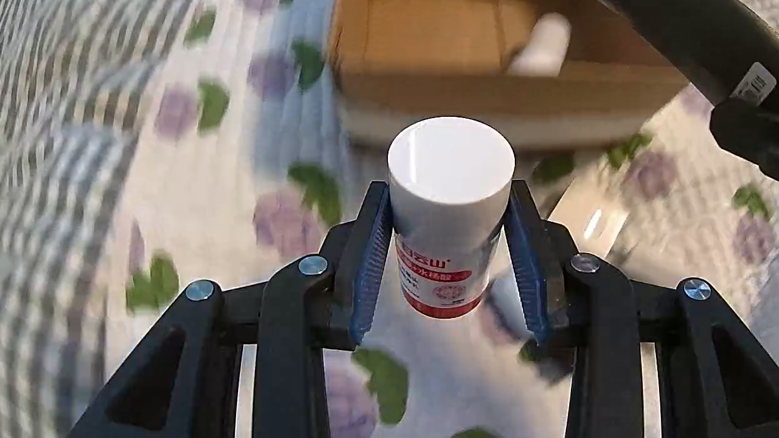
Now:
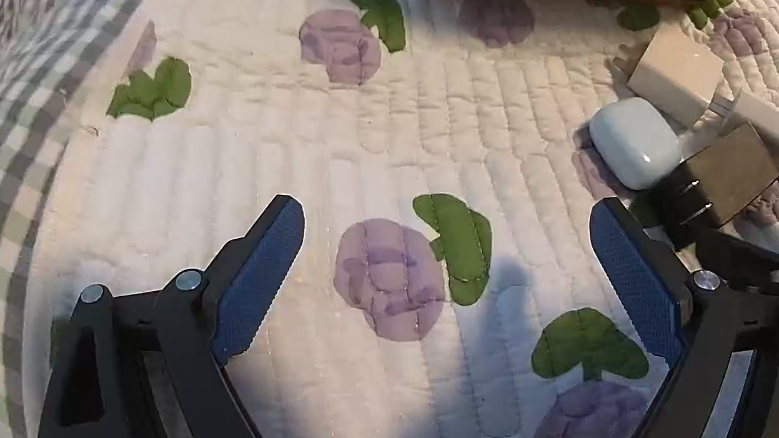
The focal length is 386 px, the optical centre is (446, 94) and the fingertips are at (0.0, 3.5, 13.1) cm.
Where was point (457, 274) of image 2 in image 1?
[384, 404]
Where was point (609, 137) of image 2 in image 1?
[506, 296]
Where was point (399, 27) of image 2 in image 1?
[335, 201]
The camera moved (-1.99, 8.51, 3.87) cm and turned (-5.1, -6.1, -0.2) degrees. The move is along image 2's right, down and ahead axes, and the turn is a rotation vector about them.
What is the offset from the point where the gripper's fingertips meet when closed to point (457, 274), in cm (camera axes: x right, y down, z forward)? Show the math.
Same point in image 1: (384, 404)
Lens distortion: too large to triangulate
Estimated depth ≈ 13.4 cm
Right of the camera ≈ 0.4 cm
Down from the camera ≈ 6.8 cm
From the fingertips = (right, down, depth) − fingertips = (0.4, 6.8, 13.4) − (0.0, 3.5, 13.1) = (0.4, 3.3, 0.3) cm
Between the fingers? no
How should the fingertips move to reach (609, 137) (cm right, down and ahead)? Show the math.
Same point in image 1: (506, 296)
Lens distortion: too large to triangulate
Estimated depth ≈ 17.4 cm
Right of the camera ≈ 7.9 cm
Down from the camera ≈ 2.1 cm
From the fingertips = (right, down, depth) − fingertips = (7.9, 2.1, 17.4) − (0.0, 3.5, 13.1) = (7.9, -1.4, 4.3) cm
Between the fingers? no
